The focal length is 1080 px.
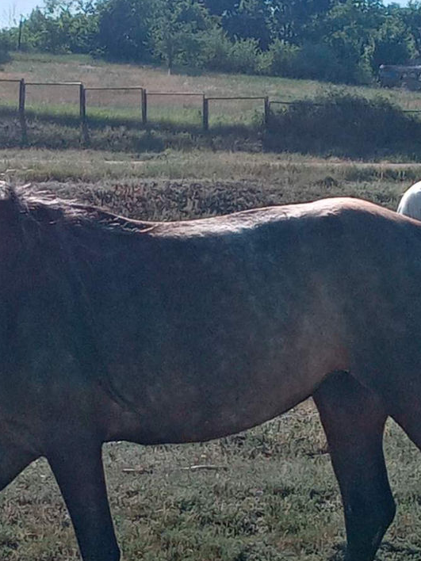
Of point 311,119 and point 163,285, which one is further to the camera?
point 311,119

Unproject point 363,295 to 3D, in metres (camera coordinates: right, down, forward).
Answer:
(0.69, 0.07, 4.86)

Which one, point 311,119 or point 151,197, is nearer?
point 151,197

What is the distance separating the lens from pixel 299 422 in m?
9.18

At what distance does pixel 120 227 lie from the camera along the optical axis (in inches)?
195

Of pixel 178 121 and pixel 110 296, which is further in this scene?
pixel 178 121

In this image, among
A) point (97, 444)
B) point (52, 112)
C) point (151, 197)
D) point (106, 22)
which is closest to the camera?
point (97, 444)

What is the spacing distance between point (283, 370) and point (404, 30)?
70.6 m

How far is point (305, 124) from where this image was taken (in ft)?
124

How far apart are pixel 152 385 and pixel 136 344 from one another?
193 millimetres

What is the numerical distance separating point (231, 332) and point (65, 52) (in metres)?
60.5

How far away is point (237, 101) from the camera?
41.7 metres

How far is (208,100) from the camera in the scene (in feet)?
123

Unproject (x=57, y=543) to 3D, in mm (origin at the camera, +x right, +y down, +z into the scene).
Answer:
(-865, 1483, 5988)

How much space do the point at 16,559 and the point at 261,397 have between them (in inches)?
74.9

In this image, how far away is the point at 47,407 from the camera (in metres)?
4.49

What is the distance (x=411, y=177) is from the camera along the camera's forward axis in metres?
27.8

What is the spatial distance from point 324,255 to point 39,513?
269 cm

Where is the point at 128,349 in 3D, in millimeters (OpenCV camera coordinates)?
(-357, 300, 4656)

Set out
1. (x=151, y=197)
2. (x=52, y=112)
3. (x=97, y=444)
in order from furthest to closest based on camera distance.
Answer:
(x=52, y=112)
(x=151, y=197)
(x=97, y=444)

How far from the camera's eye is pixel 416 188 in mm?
12097

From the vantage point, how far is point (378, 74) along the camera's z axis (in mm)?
64562

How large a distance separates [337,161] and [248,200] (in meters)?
12.9
